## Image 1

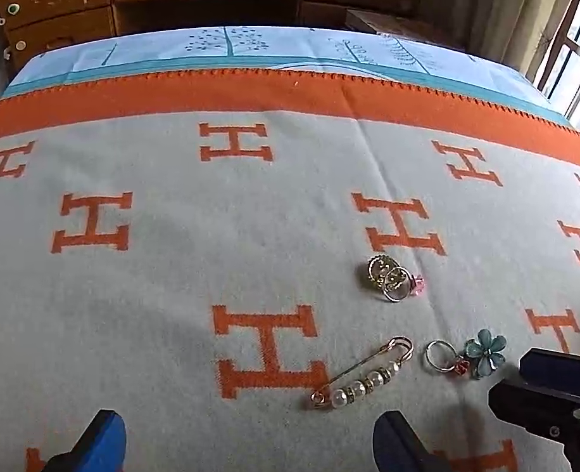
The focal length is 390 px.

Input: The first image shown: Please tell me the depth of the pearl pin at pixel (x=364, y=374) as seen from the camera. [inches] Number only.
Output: 6.2
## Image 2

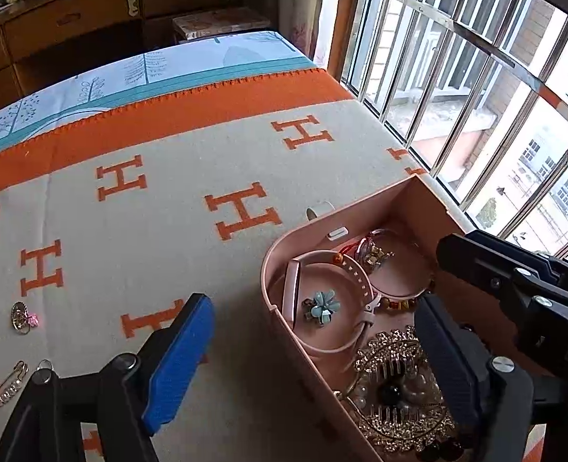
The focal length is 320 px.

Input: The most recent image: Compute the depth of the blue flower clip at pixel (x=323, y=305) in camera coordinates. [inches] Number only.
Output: 7.2
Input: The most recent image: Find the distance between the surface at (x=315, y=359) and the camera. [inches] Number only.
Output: 6.7
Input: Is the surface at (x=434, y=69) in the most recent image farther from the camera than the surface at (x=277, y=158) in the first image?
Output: Yes
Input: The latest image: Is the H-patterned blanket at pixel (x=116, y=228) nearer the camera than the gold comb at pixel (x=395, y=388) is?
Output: No
